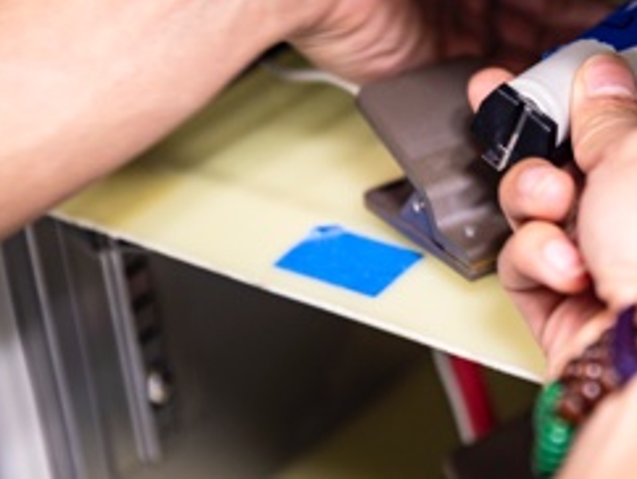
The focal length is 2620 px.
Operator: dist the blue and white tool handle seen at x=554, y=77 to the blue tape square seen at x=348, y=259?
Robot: ~9.5 cm
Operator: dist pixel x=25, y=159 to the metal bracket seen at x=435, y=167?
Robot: ~12.4 cm
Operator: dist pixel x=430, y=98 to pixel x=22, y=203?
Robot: ~13.5 cm
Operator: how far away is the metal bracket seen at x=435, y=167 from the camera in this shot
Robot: ~81.7 cm
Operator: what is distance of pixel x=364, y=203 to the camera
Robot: ~84.4 cm
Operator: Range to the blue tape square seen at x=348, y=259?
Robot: ~81.8 cm
